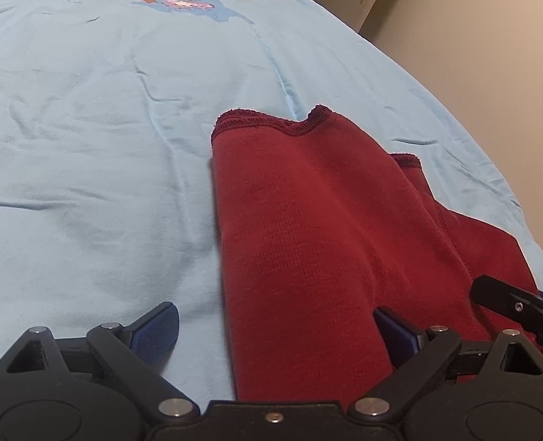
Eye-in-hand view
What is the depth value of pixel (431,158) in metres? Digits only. 0.407
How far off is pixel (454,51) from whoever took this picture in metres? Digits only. 1.583
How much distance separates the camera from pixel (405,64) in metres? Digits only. 1.963
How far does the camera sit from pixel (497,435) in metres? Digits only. 0.043
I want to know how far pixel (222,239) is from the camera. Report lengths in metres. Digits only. 0.166
